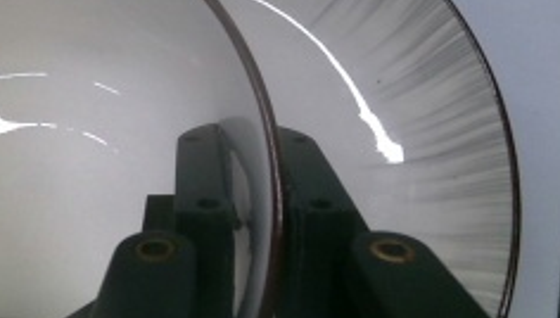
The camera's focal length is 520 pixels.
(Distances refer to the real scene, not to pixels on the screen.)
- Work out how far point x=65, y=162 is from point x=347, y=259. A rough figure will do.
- 4 inches
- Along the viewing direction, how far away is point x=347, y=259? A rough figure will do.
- 3 inches
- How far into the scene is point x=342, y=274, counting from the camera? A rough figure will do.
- 3 inches
